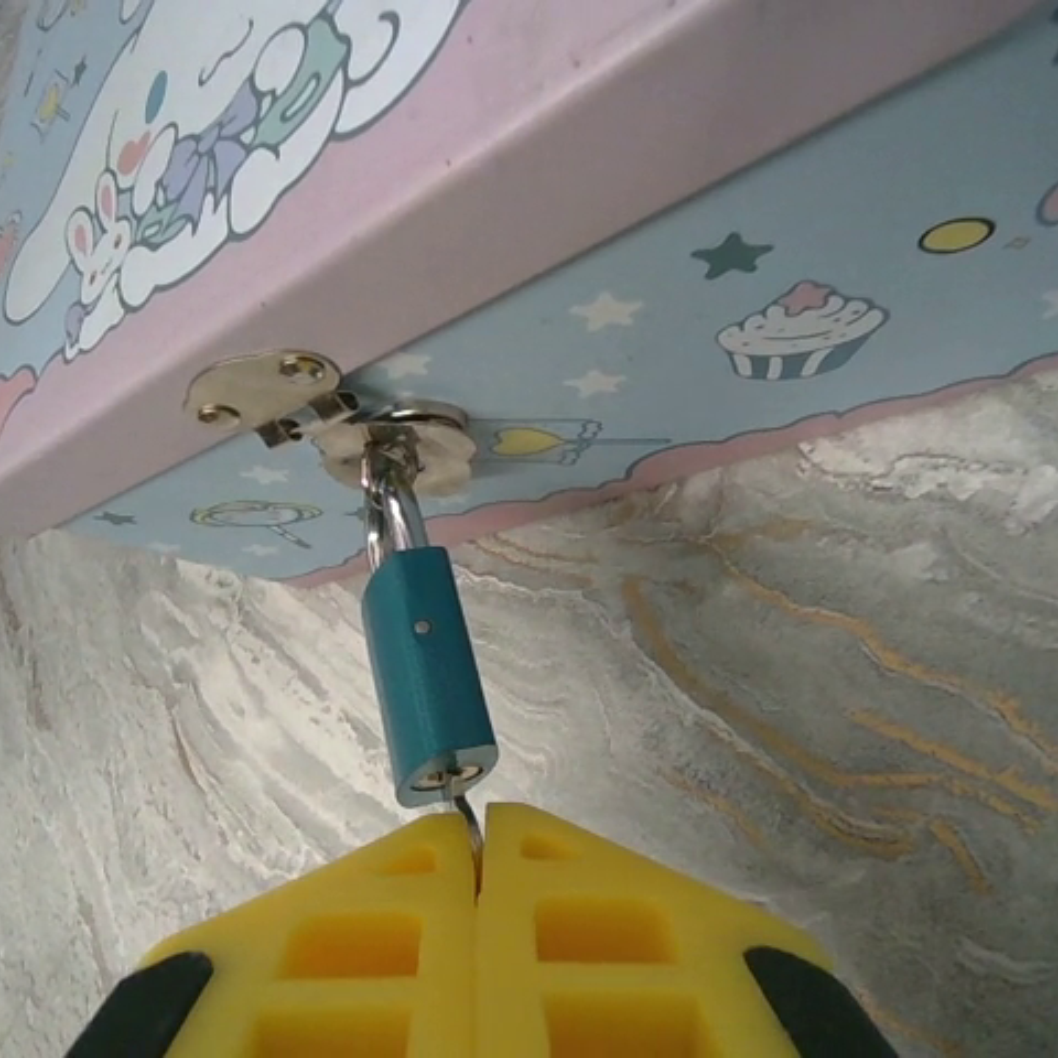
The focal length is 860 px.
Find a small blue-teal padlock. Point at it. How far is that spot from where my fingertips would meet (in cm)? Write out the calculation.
Where the fingertips would meet: pixel (476, 855), depth ~ 9.4 cm
Small blue-teal padlock: pixel (441, 739), depth ~ 8.6 cm
Ahead = object depth - fingertip depth = 8.6 - 9.4 = -0.8 cm
Right of the fingertips ~ -0.3 cm
Down from the fingertips ~ -1.5 cm
Distance = sqrt(ahead**2 + right**2 + down**2) = sqrt((-0.8)**2 + (-0.3)**2 + (-1.5)**2) = 1.7 cm
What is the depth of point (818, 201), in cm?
7.0
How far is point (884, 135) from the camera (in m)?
0.064
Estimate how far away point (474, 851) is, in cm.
8.1
